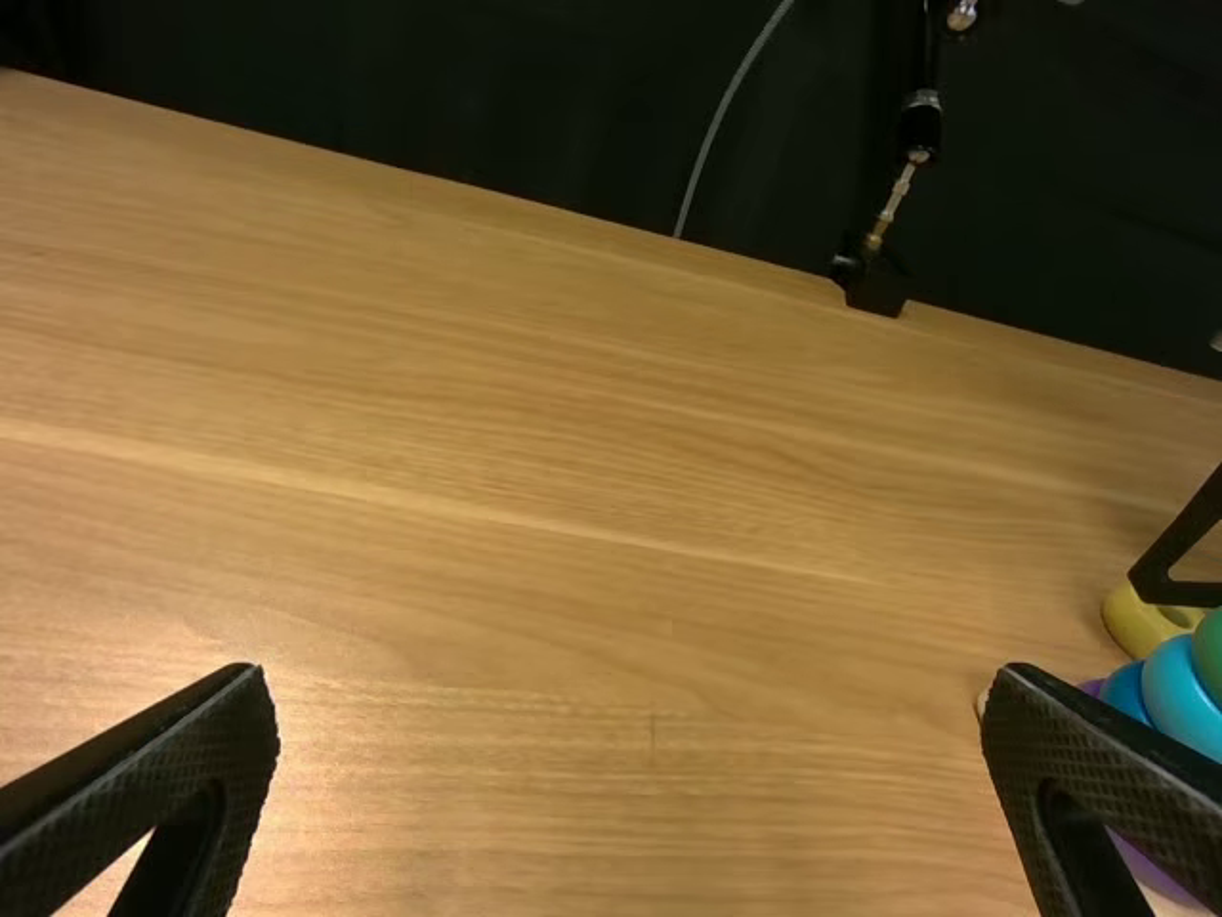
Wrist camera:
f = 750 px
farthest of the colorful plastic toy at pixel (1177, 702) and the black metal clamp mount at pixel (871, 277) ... the black metal clamp mount
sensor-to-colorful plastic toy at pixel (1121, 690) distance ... 246 millimeters
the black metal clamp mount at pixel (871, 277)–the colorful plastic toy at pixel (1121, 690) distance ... 398 millimeters
